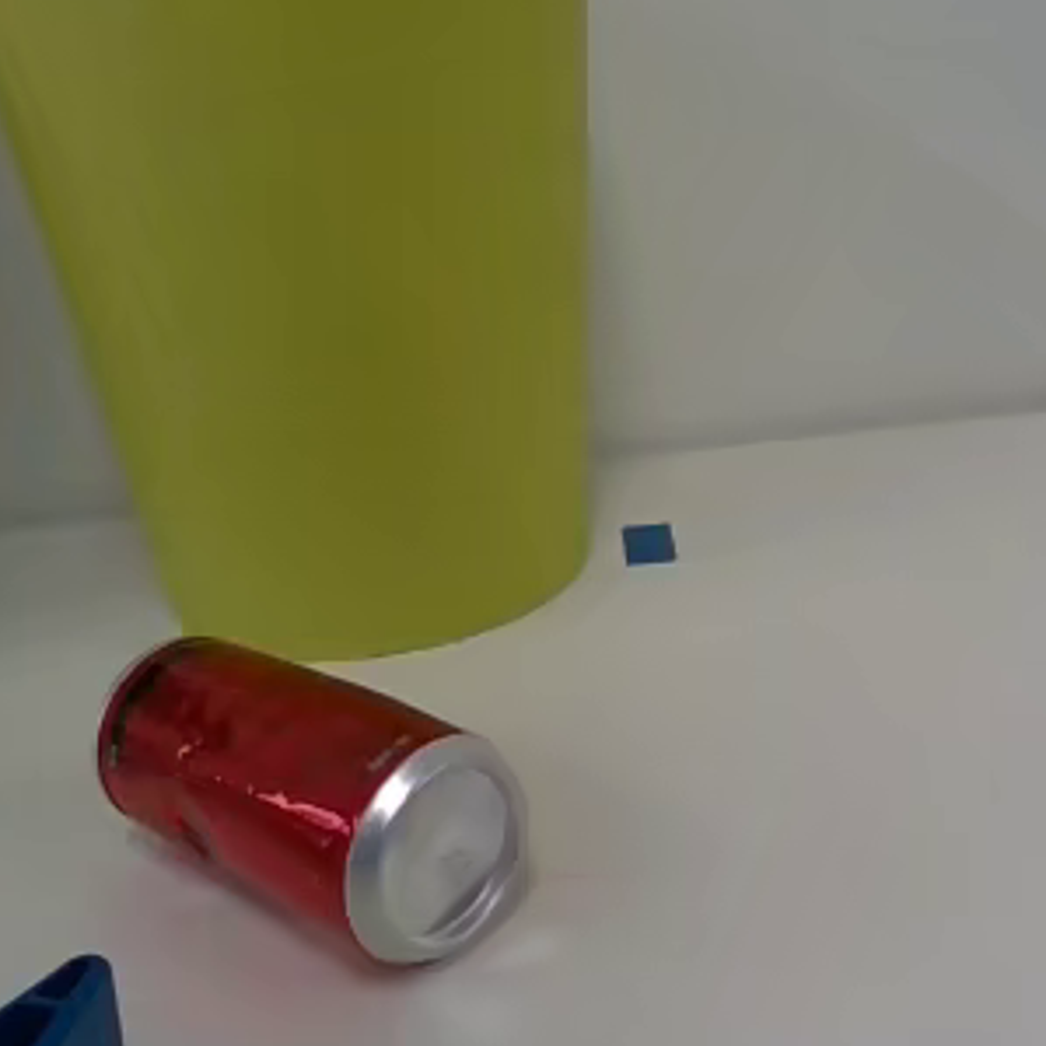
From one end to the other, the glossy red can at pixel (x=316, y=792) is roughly 11.2 cm.
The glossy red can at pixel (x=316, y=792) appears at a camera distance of 29.4 cm.
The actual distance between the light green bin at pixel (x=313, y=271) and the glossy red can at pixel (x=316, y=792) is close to 16.7 cm.
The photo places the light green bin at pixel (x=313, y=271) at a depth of 39.1 cm.
